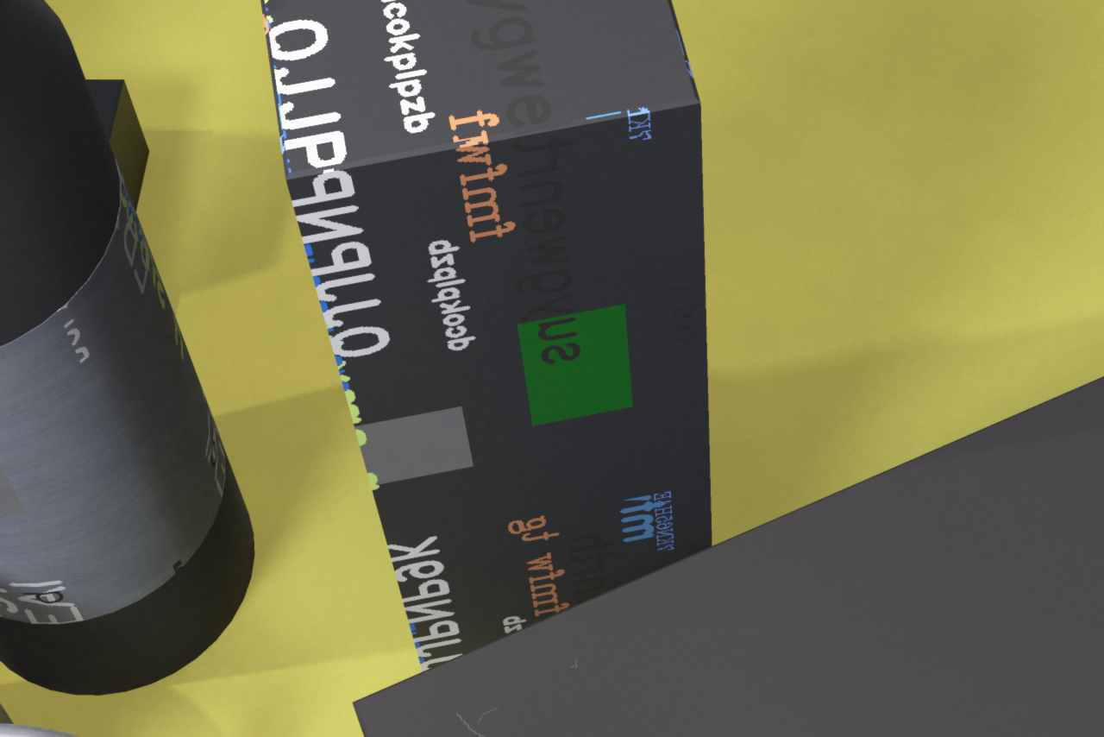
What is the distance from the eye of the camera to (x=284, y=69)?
1.300 ft

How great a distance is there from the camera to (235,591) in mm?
564

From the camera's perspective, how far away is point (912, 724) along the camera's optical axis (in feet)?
1.499

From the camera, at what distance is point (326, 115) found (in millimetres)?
390

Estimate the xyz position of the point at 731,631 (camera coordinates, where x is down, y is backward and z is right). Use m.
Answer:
(0.056, -0.472, 0.039)

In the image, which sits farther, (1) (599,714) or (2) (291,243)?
(2) (291,243)

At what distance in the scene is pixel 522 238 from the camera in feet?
1.341

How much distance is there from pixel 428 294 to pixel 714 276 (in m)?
0.211

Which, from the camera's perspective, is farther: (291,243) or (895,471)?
(291,243)

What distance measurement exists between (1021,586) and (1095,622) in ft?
0.056

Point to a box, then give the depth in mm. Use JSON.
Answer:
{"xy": [507, 289], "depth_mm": 421}

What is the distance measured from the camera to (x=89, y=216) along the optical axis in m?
0.436

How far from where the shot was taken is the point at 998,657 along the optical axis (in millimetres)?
464

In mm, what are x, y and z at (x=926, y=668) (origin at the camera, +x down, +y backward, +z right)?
(63, -464, 79)

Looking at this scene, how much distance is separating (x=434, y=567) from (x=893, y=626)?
10.6 cm

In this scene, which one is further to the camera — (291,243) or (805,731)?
(291,243)

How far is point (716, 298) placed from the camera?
2.011 feet

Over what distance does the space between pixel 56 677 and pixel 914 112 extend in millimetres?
292
